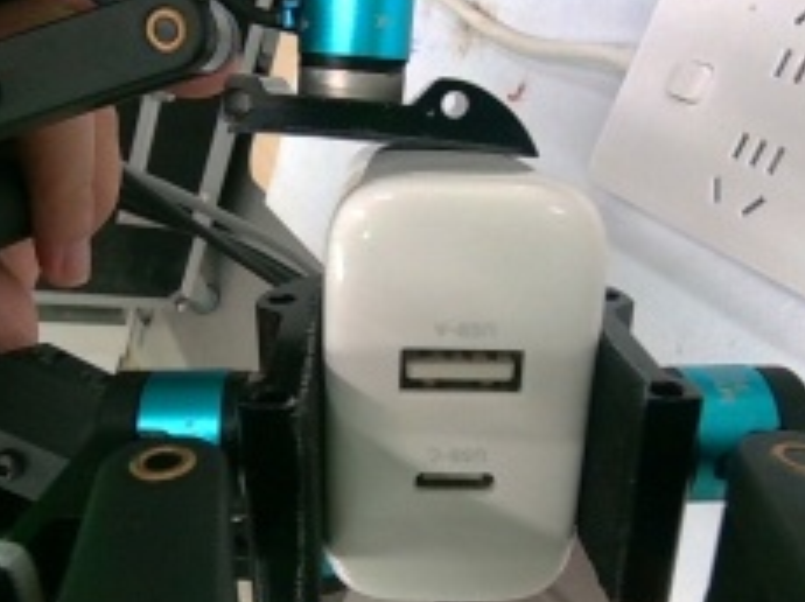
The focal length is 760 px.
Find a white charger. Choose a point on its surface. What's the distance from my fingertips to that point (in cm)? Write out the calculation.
Where the fingertips would meet: at (423, 383), depth ~ 11.2 cm
White charger: at (463, 288), depth ~ 8.9 cm
Forward = object depth - fingertip depth = 8.9 - 11.2 = -2.3 cm
Right of the fingertips ~ 0.3 cm
Down from the fingertips ~ -1.2 cm
Total distance = sqrt(forward**2 + right**2 + down**2) = sqrt((-2.3)**2 + 0.3**2 + (-1.2)**2) = 2.6 cm
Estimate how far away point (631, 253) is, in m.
0.297
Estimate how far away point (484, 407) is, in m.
0.093
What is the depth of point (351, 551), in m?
0.099
